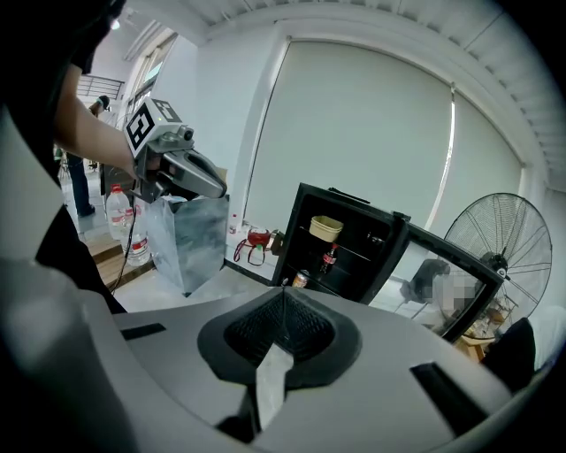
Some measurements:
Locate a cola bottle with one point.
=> x=329, y=258
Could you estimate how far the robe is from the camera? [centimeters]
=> not in frame
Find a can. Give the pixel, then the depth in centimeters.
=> x=301, y=280, 64.3cm
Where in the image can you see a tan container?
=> x=325, y=228
